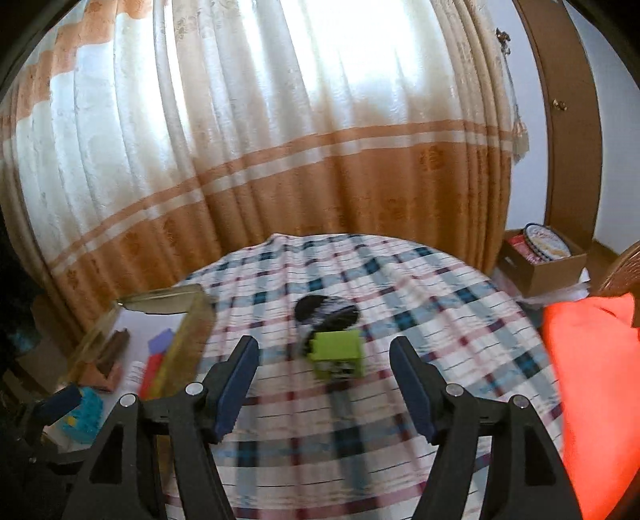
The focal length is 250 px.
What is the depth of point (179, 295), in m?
0.310
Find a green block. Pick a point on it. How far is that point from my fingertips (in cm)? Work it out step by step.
Where the fingertips would meet: pixel (324, 343), depth ≈ 12.9 cm
Green block: pixel (336, 353), depth ≈ 19.2 cm
Forward = object depth - fingertip depth = 19.2 - 12.9 = 6.3 cm
Right of the fingertips ≈ 1.0 cm
Down from the fingertips ≈ 2.6 cm
Straight-line distance = sqrt(forward^2 + right^2 + down^2) = sqrt(6.3^2 + 1.0^2 + 2.6^2) = 6.9 cm
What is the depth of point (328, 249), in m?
0.393
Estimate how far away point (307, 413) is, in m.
0.179
